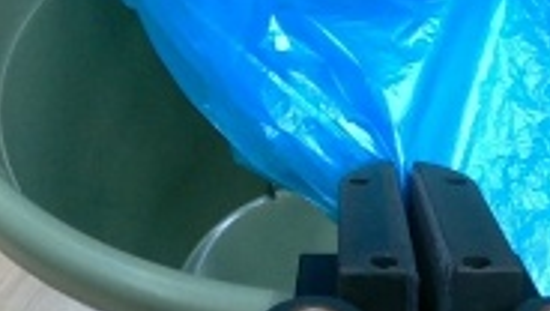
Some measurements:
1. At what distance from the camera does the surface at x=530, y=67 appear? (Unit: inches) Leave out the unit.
6.3
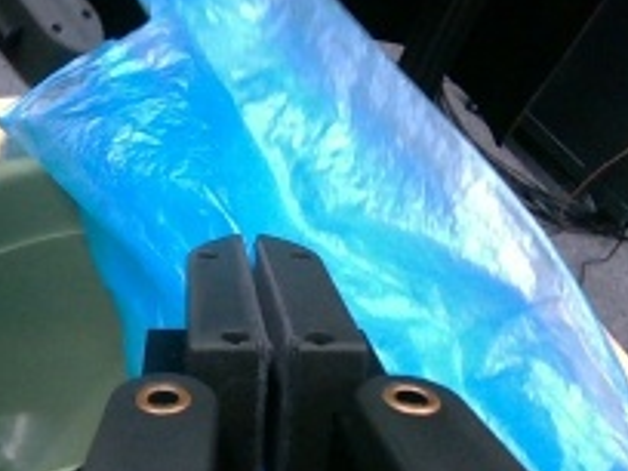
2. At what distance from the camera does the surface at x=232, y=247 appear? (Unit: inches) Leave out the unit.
4.4
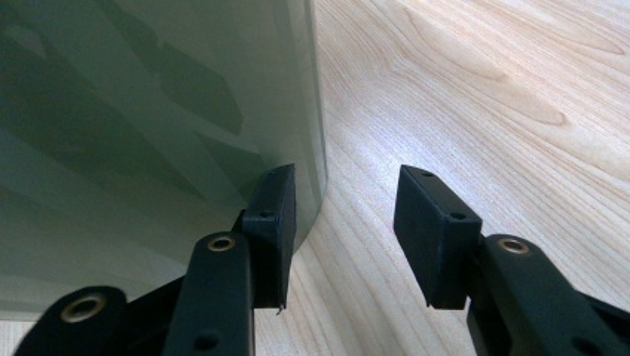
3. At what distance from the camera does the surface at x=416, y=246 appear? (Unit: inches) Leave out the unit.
3.5
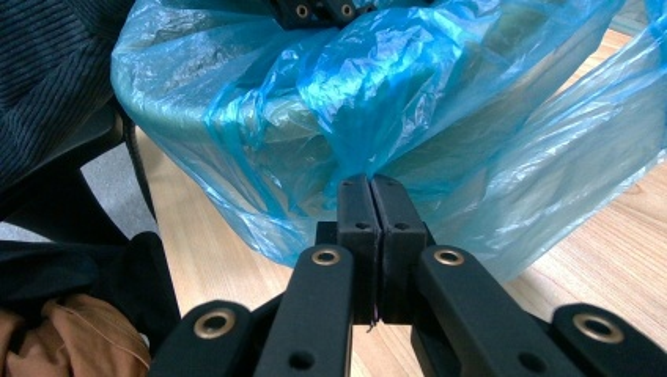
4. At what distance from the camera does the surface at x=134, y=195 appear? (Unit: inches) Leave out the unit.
57.1
